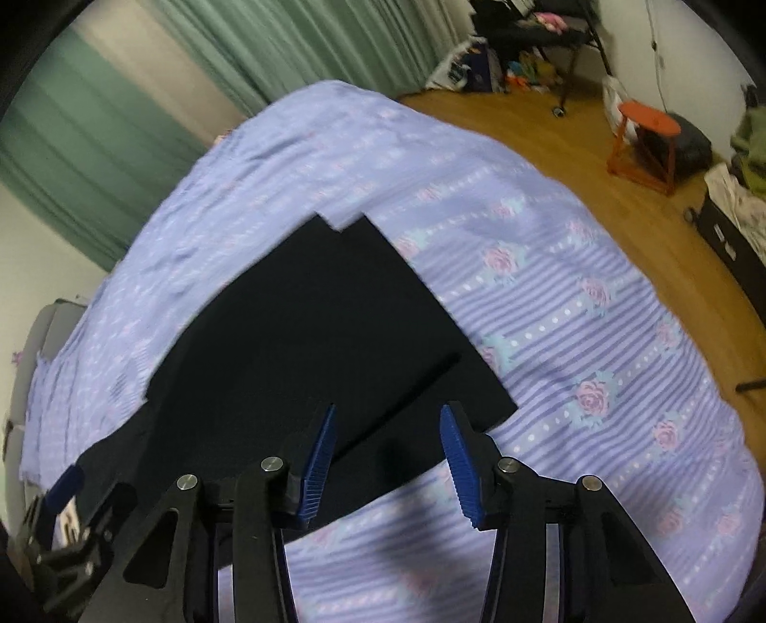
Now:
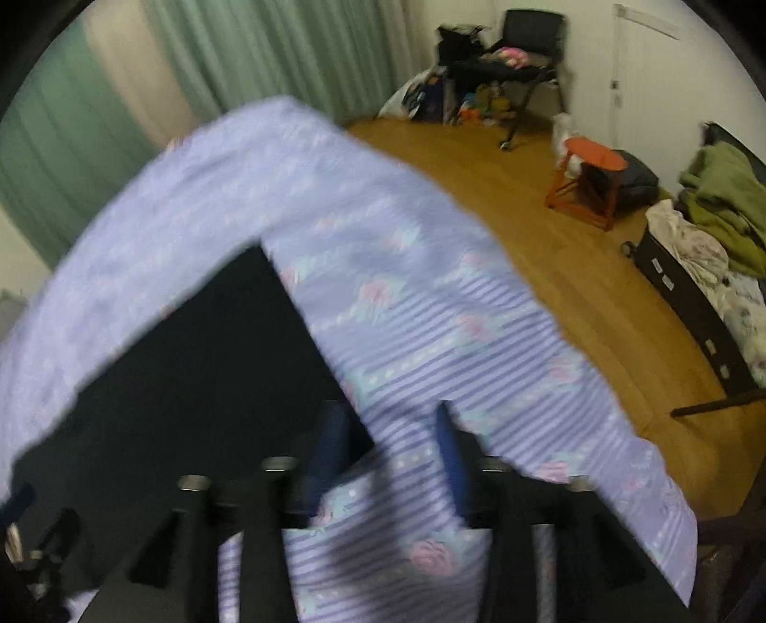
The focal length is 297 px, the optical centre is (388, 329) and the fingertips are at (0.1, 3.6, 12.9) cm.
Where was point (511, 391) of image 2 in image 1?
[631, 353]
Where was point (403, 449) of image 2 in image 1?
[548, 411]
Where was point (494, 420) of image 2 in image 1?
[620, 380]
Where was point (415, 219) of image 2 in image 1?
[517, 188]
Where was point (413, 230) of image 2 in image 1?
[518, 198]
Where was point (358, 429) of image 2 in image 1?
[500, 393]
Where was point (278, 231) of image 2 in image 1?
[379, 204]
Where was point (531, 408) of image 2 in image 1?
[647, 369]
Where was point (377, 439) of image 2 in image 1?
[520, 402]
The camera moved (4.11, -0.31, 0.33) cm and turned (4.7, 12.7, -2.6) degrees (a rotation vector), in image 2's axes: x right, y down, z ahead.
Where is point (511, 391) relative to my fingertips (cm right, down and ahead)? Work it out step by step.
In image 1: (631, 353)
Lens distortion: too large to triangulate
Estimated depth ≈ 15.2 cm
Right of the camera ≈ 6.8 cm
Down from the camera ≈ 3.5 cm
Offset = (right, down, depth) - fingertips = (6.8, 3.5, 15.2) - (0.1, 3.6, 12.9) = (6.7, -0.1, 2.3) cm
Is that point where the fingertips would close? no
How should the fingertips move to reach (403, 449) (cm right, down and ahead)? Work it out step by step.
In image 1: (548, 411)
Lens distortion: too large to triangulate
Estimated depth ≈ 13.8 cm
Right of the camera ≈ 0.8 cm
Down from the camera ≈ 5.9 cm
Offset = (right, down, depth) - fingertips = (0.8, 5.9, 13.8) - (0.1, 3.6, 12.9) = (0.7, 2.3, 0.9) cm
Is that point where the fingertips would close? no
